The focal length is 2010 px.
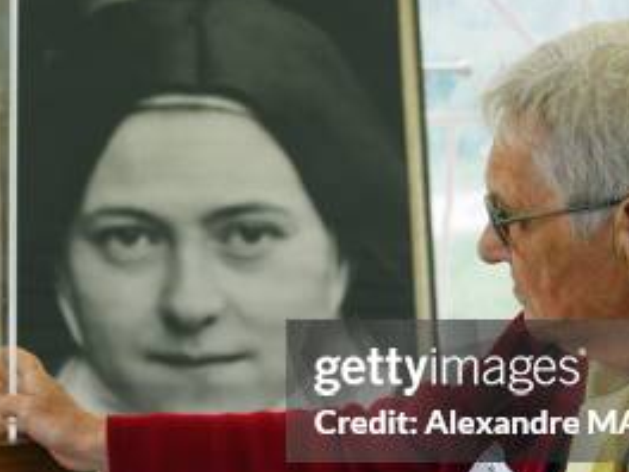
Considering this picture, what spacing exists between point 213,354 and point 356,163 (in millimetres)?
581

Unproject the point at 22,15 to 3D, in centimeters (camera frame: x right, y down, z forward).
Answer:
(-67, -50, 457)

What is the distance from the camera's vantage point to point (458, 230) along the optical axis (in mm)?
5300

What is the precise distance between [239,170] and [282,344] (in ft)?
1.39

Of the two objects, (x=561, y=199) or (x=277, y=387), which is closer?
(x=561, y=199)

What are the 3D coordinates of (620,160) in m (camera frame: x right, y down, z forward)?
(0.32, -0.08, 2.14)

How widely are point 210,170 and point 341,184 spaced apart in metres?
0.33

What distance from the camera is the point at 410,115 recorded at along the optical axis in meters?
4.91

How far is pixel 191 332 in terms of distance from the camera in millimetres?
4688

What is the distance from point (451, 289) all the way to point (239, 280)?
0.77m

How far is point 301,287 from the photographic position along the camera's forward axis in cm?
478

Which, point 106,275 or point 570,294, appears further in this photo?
point 106,275

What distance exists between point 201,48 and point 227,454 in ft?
7.96

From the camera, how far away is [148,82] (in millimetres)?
4686

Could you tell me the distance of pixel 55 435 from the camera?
213 centimetres

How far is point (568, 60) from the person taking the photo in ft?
7.18

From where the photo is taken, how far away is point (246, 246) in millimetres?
4741

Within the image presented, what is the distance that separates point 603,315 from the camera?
7.26ft

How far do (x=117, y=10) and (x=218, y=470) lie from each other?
2.42 m

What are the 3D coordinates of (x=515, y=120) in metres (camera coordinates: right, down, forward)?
(0.22, -0.13, 2.22)
